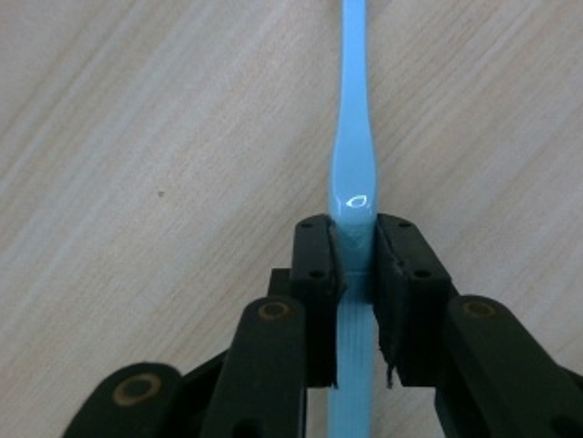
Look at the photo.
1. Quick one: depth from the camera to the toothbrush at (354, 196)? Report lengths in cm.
about 9.3 centimeters
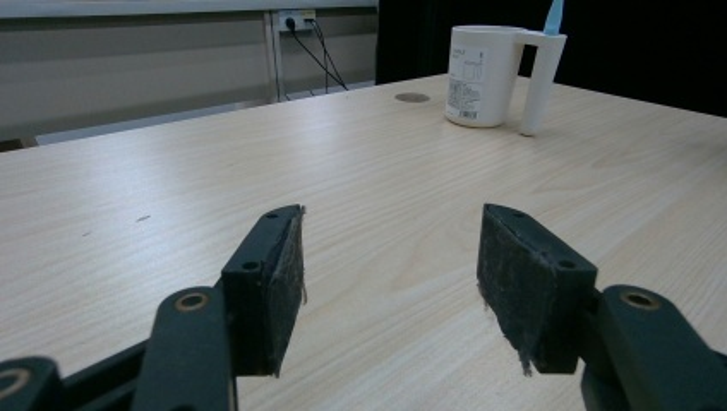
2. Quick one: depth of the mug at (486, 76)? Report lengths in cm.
about 37.5 centimeters
